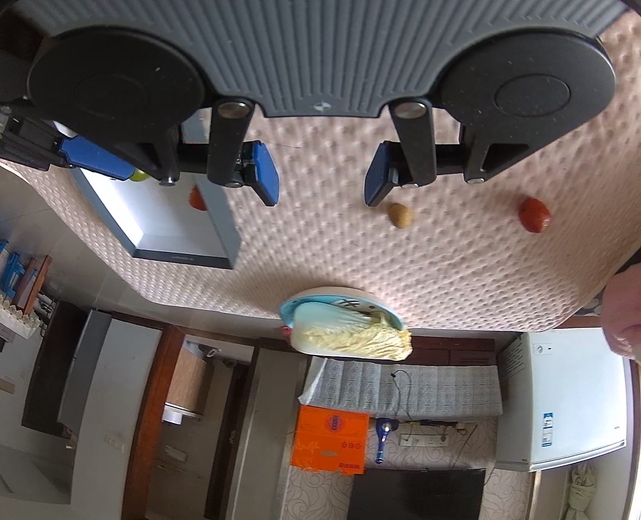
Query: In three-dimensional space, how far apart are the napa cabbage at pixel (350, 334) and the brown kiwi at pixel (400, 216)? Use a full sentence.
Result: The napa cabbage at pixel (350, 334) and the brown kiwi at pixel (400, 216) are 22 centimeters apart.
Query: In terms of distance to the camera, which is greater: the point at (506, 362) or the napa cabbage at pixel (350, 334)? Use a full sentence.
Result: Between the napa cabbage at pixel (350, 334) and the point at (506, 362), the one that lies farther from the camera is the point at (506, 362).
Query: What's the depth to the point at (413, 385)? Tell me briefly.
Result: The point at (413, 385) sits 157 centimeters from the camera.
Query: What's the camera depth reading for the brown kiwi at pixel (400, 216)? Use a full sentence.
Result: The brown kiwi at pixel (400, 216) has a depth from the camera of 28 centimeters.
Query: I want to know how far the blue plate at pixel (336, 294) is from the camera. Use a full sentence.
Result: In this image, the depth of the blue plate at pixel (336, 294) is roughly 40 centimeters.
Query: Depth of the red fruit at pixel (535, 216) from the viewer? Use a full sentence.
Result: The red fruit at pixel (535, 216) is at a depth of 23 centimeters.
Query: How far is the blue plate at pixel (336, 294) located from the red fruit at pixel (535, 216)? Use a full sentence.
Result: The segment joining the blue plate at pixel (336, 294) and the red fruit at pixel (535, 216) has a length of 27 centimeters.
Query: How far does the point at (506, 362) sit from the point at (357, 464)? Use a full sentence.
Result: As the crow flies, the point at (357, 464) to the point at (506, 362) is 116 centimeters.
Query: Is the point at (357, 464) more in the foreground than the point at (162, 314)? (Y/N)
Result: Y
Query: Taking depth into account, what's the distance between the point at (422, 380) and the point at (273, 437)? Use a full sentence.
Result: The point at (273, 437) lies at a distance from the point at (422, 380) of about 110 centimeters.
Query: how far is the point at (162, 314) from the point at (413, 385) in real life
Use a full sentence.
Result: The segment joining the point at (413, 385) and the point at (162, 314) has a length of 210 centimeters.
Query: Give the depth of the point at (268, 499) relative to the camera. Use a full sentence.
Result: Seen from the camera, the point at (268, 499) lies at a depth of 160 centimeters.
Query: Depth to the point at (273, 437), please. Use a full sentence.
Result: The distance from the camera to the point at (273, 437) is 185 centimeters.
